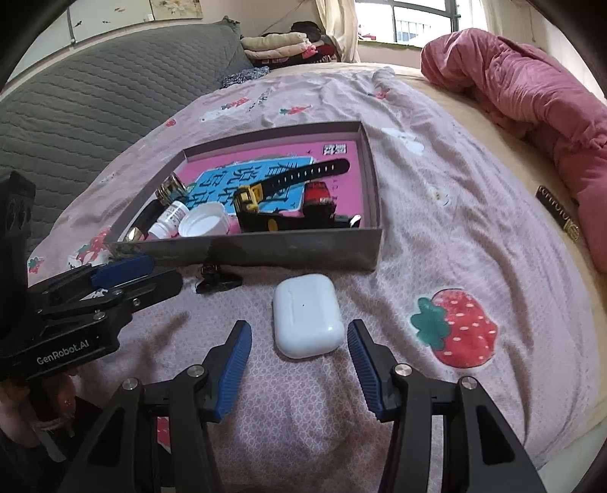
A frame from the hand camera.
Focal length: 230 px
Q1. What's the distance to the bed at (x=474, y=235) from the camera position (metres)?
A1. From where the picture was taken, the bed at (x=474, y=235) is about 0.173 m away.

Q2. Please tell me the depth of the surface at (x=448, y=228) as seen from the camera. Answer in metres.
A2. The depth of the surface at (x=448, y=228) is 0.189 m.

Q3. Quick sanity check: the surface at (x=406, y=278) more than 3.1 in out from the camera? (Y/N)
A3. Y

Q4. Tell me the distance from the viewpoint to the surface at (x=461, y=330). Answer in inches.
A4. Measured from the camera, the surface at (x=461, y=330) is 4.8 in away.

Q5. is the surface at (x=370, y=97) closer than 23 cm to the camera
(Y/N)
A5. N

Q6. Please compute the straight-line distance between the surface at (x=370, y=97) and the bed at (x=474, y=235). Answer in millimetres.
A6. In the real scene, the surface at (x=370, y=97) and the bed at (x=474, y=235) are separated by 472 mm, point to point.

